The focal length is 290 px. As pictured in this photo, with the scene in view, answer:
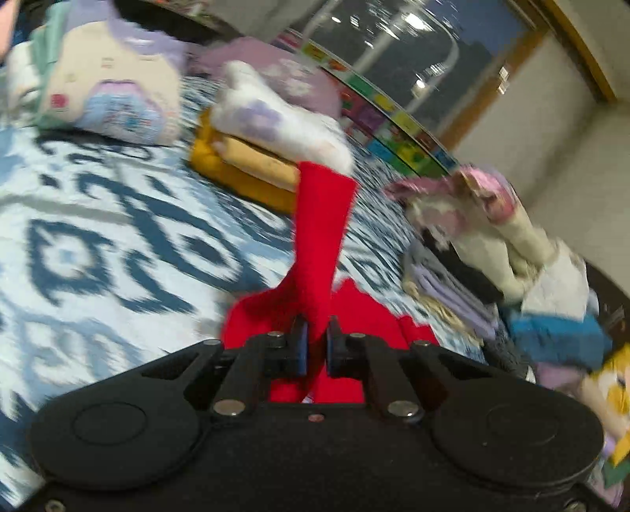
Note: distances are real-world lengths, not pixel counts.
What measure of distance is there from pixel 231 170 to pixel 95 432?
1.216 ft

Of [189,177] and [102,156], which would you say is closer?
[102,156]

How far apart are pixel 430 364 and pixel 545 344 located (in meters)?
1.088

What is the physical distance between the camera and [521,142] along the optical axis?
5.186ft

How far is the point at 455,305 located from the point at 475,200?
22.26 inches

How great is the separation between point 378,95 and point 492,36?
1.001m

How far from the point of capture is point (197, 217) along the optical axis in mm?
295

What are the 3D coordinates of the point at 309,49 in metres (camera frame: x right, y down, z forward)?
(-0.039, -1.196, 1.419)

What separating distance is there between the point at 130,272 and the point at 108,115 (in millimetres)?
203

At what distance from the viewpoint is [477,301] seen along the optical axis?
55.5 cm

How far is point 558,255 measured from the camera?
0.904 meters

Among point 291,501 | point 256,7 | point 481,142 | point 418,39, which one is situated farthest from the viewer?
point 481,142

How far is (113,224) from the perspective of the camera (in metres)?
0.208

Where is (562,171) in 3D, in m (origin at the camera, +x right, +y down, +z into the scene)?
(1.792, -0.606, 1.515)

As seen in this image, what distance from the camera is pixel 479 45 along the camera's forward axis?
133.7cm

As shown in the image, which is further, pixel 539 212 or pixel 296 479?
pixel 539 212

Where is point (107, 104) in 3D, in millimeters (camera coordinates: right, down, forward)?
(-235, -168, 235)

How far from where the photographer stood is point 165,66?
32.4cm

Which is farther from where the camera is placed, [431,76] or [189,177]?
[431,76]

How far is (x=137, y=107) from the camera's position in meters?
0.281

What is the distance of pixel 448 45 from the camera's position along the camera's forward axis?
135.0 cm

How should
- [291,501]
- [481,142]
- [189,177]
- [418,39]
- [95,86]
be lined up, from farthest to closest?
[481,142], [418,39], [189,177], [95,86], [291,501]

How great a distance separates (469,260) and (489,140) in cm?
118.2
